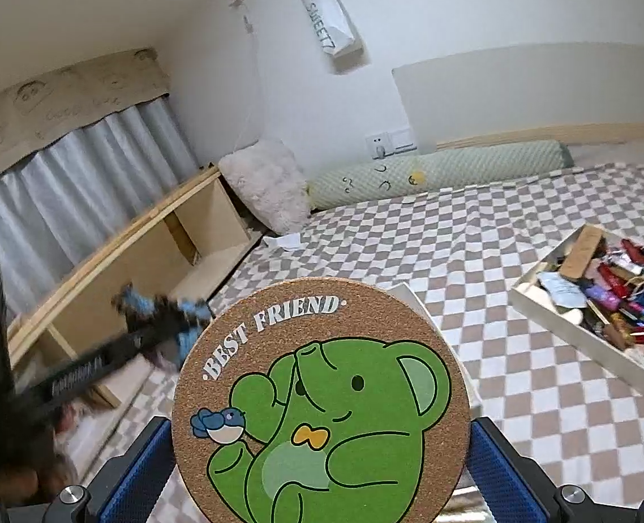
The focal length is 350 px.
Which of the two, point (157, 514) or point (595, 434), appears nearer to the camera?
point (595, 434)

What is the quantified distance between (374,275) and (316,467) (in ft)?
2.275

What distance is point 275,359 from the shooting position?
10.1 cm

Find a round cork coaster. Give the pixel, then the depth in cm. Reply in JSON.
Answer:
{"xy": [319, 413], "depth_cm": 9.4}

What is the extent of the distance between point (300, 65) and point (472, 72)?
0.575 m

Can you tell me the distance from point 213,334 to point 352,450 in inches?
2.20

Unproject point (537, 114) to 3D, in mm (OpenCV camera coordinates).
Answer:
(698, -522, 927)

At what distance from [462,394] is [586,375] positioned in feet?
1.395

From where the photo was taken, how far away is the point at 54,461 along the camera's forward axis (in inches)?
5.03

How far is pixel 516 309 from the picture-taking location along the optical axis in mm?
518

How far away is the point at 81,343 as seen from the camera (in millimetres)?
793

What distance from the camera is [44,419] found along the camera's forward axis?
0.369ft

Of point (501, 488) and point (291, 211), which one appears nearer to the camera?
point (501, 488)

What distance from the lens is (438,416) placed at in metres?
0.093

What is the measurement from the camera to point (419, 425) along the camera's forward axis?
0.092m

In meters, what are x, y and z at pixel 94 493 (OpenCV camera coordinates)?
(-0.055, 0.052, 0.056)

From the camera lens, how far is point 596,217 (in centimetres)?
62.3

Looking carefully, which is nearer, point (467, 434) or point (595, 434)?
point (467, 434)
